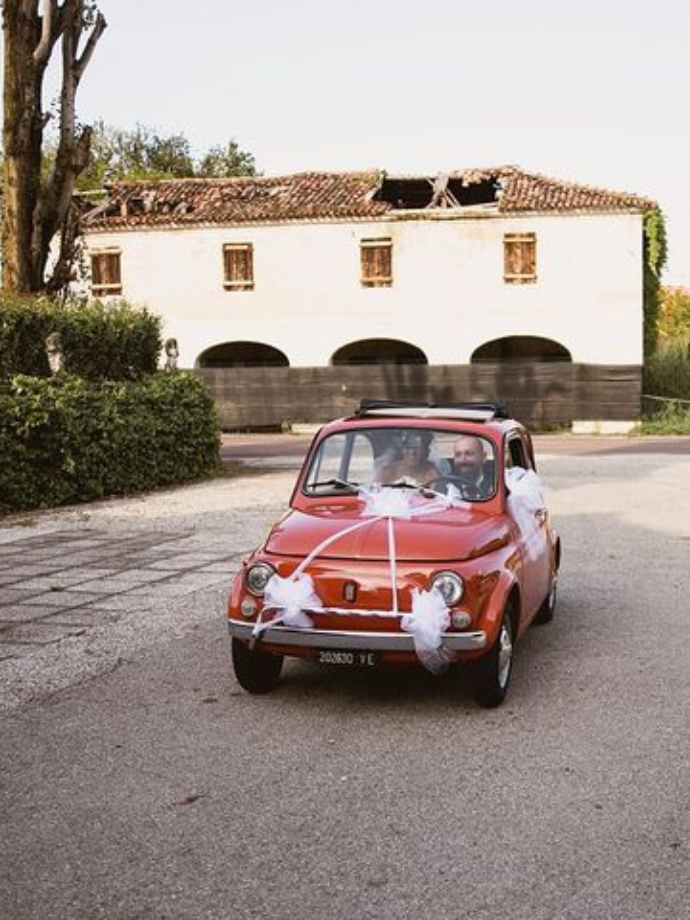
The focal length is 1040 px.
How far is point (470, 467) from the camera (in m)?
6.512
